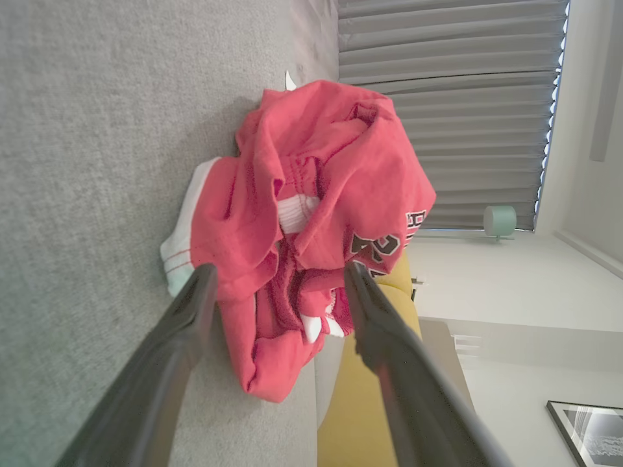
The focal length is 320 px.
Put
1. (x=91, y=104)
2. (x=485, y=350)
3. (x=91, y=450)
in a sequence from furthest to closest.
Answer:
(x=485, y=350), (x=91, y=104), (x=91, y=450)

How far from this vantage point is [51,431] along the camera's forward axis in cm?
9.7

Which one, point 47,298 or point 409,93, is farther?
point 409,93

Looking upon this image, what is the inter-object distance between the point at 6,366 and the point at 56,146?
7.5 cm

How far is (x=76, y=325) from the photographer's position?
4.28 inches

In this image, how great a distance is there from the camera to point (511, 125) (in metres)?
2.809

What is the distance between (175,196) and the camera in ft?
0.555

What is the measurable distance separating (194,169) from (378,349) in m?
0.152

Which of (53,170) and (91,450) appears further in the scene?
(53,170)

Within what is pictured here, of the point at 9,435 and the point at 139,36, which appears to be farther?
the point at 139,36

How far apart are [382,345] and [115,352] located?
11.6 cm

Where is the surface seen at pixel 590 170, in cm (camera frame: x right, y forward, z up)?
(211.5, 257.1, 47.9)

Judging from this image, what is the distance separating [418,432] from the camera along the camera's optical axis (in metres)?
0.058

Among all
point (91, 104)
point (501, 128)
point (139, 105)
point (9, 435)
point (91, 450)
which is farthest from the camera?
point (501, 128)

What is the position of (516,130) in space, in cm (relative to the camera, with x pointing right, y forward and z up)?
(170.2, 281.7, 86.0)

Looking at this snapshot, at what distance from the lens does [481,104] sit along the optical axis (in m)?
2.786

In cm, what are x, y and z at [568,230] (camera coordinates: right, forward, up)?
(209.9, 276.4, 2.1)

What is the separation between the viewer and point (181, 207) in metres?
0.168

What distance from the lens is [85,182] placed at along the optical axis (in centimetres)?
11.6

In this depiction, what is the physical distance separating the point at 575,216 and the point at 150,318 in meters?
3.345

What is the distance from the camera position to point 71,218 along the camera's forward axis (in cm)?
10.8

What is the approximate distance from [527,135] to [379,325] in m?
3.354

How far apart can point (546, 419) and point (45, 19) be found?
6.710 ft
